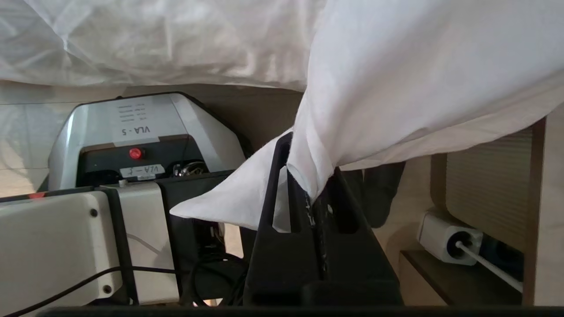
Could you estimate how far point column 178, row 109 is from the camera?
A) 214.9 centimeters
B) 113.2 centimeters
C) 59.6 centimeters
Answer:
C)
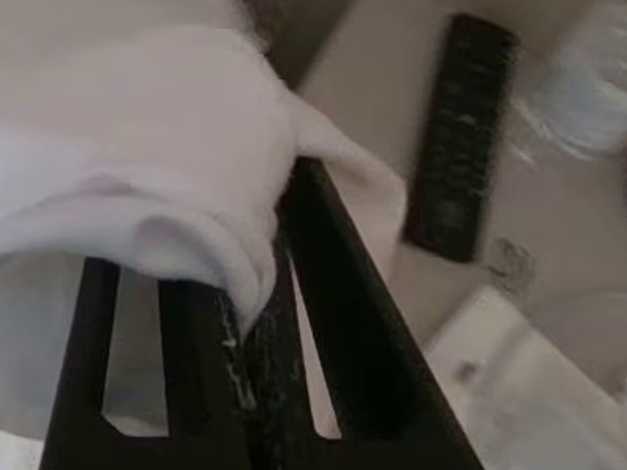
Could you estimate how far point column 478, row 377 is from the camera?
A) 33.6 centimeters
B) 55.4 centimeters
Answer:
B)
